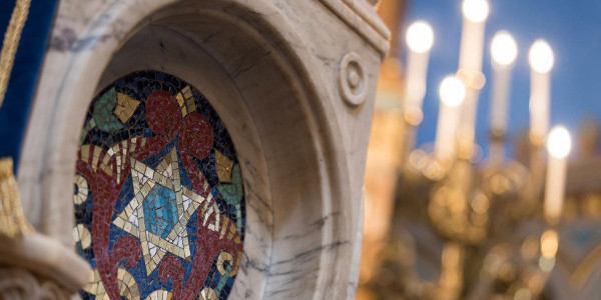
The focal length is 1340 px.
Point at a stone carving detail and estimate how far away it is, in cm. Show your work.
Pixel: (353, 79)
Endpoints: (350, 53), (355, 105)
Span in pixels = √((355 - 350)² + (105 - 53)²) = 52 px
Actual span ≈ 7.0 cm
Distance from the camera = focal length · actual span / span in pixels = 1340 · 7.0 / 52 = 180.4 cm
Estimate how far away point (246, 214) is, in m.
1.758
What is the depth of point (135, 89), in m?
1.613
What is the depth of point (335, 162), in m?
1.723
